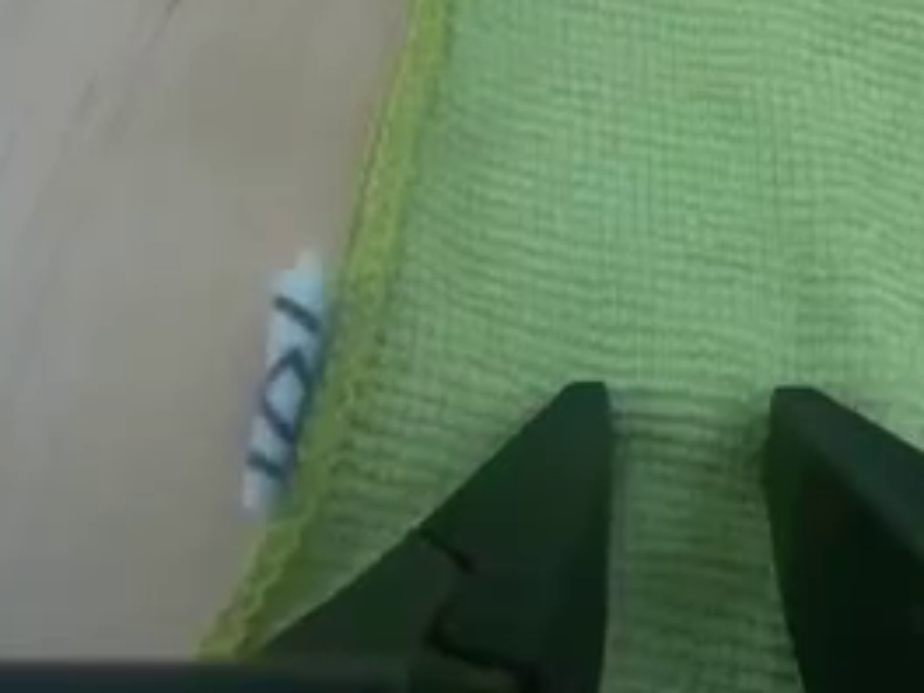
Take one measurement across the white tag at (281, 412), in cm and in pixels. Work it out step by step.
True size: about 2.5 cm
Endpoints: (264, 519), (307, 253)
Size in the image = sqrt((307 - 264)^2 + (519 - 253)^2) = 269 px
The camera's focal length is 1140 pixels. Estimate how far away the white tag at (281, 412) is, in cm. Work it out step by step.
Distance from the camera = focal length * true size / size in the image = 1140 * 2.5 / 269 = 10.6 cm
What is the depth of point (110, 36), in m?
0.11
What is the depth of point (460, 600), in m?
0.06
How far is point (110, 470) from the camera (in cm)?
10.1
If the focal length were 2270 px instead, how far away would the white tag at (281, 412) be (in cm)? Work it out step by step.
Distance from the camera = focal length * true size / size in the image = 2270 * 2.5 / 269 = 21.1 cm
